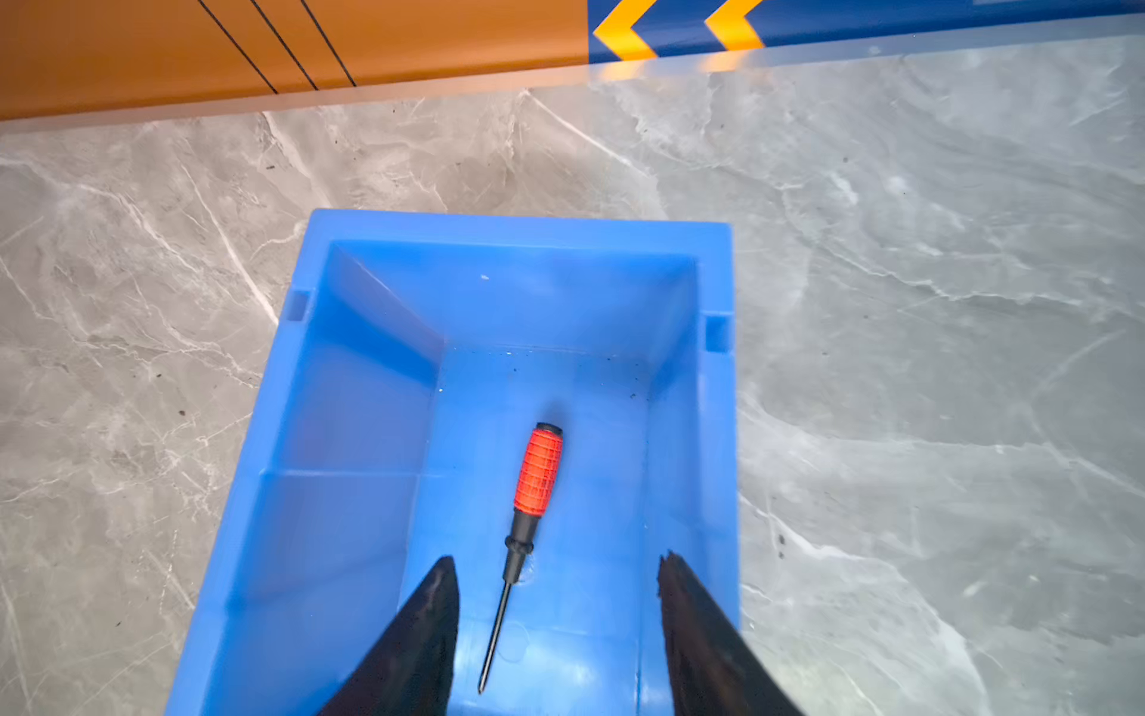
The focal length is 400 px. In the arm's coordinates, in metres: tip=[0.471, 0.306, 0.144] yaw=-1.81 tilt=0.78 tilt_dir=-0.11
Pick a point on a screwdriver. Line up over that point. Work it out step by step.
Screwdriver: at (535, 478)
Going straight down, the gripper lands at: (588, 524)
Error right in the image: about -0.026 m
Error up in the image: about 0.022 m
Image right, in the arm's axes = (cos(yaw), sin(yaw)) = (cos(-1.81), sin(-1.81)) = (-0.237, -0.972)
Image up, in the arm's axes = (-sin(yaw), cos(yaw)) = (0.972, -0.237)
Move = error right * image right + error up * image up = -0.026 * (-0.237, -0.972) + 0.022 * (0.972, -0.237) = (0.028, 0.020) m
Goal = tip + move = (0.471, 0.306) + (0.028, 0.020) = (0.499, 0.326) m
Distance to move = sqrt(0.028^2 + 0.020^2) = 0.034 m
Lined up before moving (within 0.02 m)? 0.034 >= 0.02, so no
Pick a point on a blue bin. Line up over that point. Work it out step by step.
Blue bin: at (520, 225)
Going straight down, the gripper lands at: (588, 524)
Error right in the image: about -0.015 m
Error up in the image: about 0.101 m
Image right, in the arm's axes = (cos(yaw), sin(yaw)) = (cos(-1.81), sin(-1.81)) = (-0.237, -0.972)
Image up, in the arm's axes = (-sin(yaw), cos(yaw)) = (0.972, -0.237)
Move = error right * image right + error up * image up = -0.015 * (-0.237, -0.972) + 0.101 * (0.972, -0.237) = (0.102, -0.009) m
Goal = tip + move = (0.471, 0.306) + (0.102, -0.009) = (0.573, 0.297) m
Distance to move = sqrt(0.102^2 + (-0.009)^2) = 0.102 m
Lined up before moving (within 0.02 m)? 0.102 >= 0.02, so no
